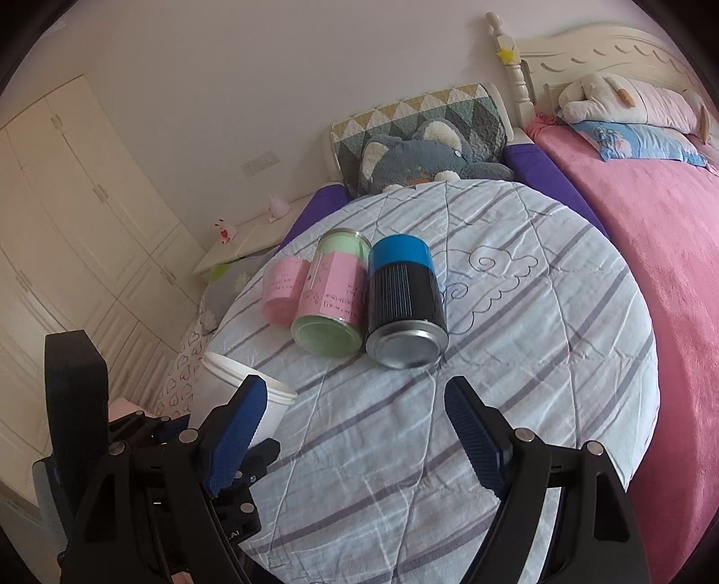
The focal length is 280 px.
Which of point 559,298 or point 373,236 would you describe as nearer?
point 559,298

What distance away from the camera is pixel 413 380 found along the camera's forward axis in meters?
0.220

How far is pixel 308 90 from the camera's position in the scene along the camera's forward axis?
3.130 ft

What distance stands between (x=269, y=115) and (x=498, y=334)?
4.606 feet

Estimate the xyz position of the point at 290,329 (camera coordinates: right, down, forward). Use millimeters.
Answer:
(-78, 26, 331)

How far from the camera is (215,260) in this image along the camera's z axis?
147.5 cm

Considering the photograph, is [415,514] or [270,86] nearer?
[415,514]

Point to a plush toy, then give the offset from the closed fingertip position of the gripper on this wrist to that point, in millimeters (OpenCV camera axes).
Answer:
[423, 153], offset (223, -540, 656)

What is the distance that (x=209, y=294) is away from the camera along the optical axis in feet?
4.263

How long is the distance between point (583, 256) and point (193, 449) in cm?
33.0

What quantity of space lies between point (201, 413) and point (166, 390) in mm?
1415

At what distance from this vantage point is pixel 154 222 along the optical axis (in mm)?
1569

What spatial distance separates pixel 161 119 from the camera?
1.103 metres

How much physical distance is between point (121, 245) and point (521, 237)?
6.821 ft

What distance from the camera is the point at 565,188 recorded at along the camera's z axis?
1.571 ft

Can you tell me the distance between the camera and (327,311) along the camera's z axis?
0.767ft

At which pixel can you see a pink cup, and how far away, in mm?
(281, 292), 301 mm

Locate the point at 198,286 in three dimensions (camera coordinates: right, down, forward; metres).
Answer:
(-1.203, -0.164, 1.910)

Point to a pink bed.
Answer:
(652,225)

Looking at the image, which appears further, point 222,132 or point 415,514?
point 222,132
